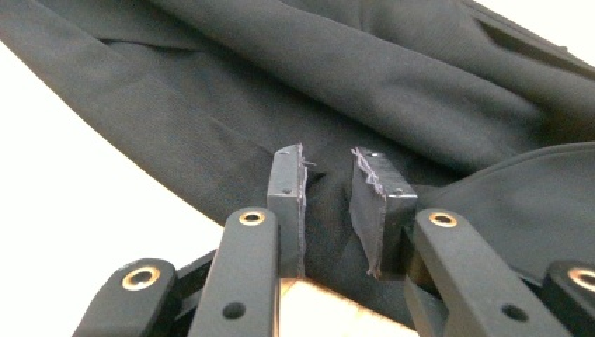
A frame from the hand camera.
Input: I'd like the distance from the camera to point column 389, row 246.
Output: 7.7 cm
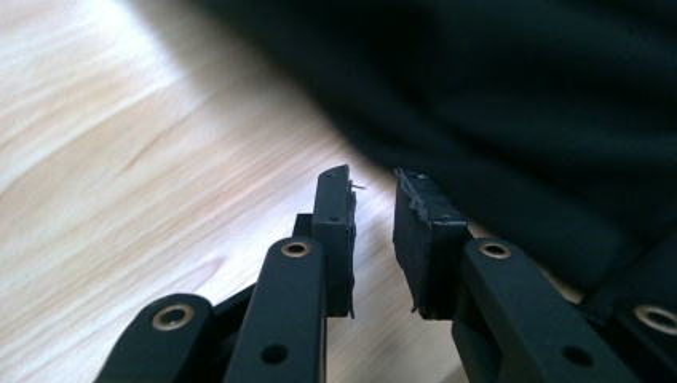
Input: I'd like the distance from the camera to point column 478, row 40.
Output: 14.2 cm
